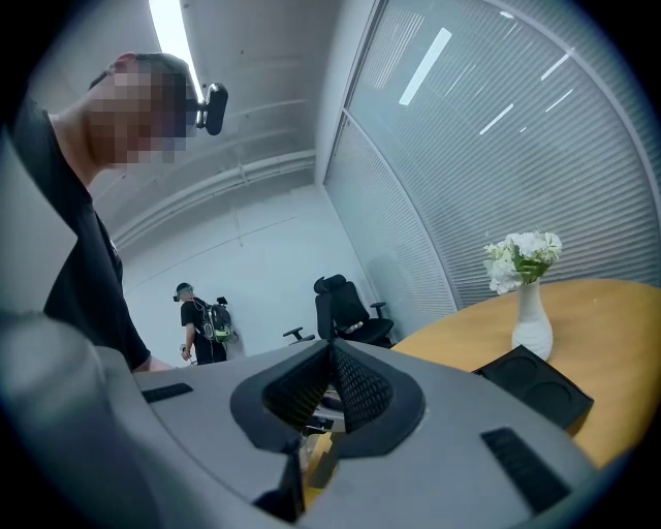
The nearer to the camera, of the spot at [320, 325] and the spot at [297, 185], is the spot at [320, 325].
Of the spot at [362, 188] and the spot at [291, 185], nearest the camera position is the spot at [362, 188].
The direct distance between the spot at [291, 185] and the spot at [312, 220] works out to seventy-one centimetres.
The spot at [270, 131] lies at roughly one hundred seventy-six centimetres from the camera.
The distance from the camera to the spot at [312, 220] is two hundred seventeen centimetres.
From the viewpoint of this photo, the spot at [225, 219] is two hundred one centimetres away.
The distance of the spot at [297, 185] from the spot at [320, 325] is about two hundred six centimetres.
